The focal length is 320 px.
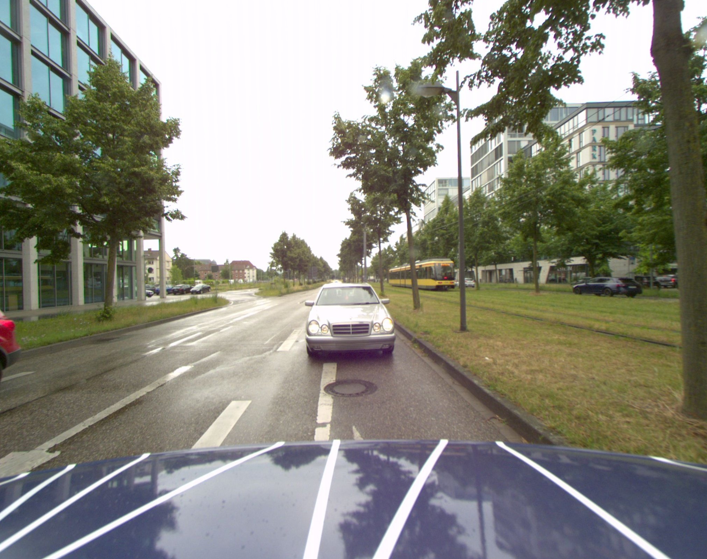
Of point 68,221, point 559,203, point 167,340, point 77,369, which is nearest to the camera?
point 77,369

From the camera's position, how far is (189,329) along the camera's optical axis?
1120 cm

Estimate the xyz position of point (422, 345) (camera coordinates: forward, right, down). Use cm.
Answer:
(717, 151, 147)

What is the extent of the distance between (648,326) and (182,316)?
17.5m

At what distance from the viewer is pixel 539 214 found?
22203 mm

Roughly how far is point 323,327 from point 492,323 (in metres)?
6.90

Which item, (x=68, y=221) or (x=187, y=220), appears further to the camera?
(x=187, y=220)

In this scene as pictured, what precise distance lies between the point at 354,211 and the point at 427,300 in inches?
313

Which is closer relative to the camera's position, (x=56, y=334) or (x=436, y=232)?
(x=56, y=334)

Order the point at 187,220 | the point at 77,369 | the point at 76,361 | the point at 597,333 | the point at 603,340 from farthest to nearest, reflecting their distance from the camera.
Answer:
1. the point at 187,220
2. the point at 597,333
3. the point at 603,340
4. the point at 76,361
5. the point at 77,369

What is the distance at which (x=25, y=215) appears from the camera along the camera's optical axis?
1108 centimetres

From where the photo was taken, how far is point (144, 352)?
7747 millimetres

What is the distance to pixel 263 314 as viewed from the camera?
15.7 metres

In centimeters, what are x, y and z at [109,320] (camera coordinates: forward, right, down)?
(1216, -978, 165)

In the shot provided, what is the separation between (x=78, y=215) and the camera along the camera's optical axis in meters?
12.3

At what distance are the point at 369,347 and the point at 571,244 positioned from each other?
34666 millimetres

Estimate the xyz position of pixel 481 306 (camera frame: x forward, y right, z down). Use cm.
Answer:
(1604, 629, 134)

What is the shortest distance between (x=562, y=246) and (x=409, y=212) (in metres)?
27.4

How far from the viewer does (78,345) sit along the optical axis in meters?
8.56

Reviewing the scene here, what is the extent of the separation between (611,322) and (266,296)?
93.9ft

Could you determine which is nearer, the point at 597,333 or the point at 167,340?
the point at 597,333

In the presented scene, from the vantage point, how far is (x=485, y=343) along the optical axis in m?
7.21

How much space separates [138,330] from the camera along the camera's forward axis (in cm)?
1120
